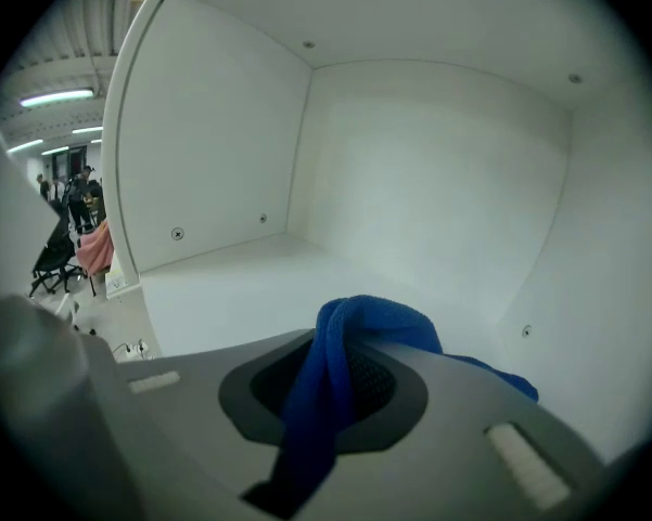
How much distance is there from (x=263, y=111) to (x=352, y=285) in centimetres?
26.9

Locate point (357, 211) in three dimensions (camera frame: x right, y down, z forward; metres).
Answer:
(0.046, -0.071, 0.228)

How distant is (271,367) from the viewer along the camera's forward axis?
63 mm

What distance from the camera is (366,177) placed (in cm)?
20.4

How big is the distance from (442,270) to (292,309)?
191 mm

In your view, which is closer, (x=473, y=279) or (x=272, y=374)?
(x=272, y=374)

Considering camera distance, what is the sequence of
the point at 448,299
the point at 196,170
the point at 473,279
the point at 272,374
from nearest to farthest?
the point at 272,374 < the point at 196,170 < the point at 473,279 < the point at 448,299

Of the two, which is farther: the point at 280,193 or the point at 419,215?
the point at 280,193

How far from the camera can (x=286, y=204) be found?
0.950 ft

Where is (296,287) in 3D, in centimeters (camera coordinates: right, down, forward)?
(-3.3, 3.1, 18.5)

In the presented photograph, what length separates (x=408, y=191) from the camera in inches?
7.16

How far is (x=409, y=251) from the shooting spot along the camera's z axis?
0.205m

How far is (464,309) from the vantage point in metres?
0.183

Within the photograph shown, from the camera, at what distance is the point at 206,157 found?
147mm

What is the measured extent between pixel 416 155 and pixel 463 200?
7.9cm

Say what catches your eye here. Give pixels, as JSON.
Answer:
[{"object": "cloth", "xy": [362, 327]}]

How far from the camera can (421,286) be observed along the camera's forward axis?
210 mm

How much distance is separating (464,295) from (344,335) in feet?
0.644
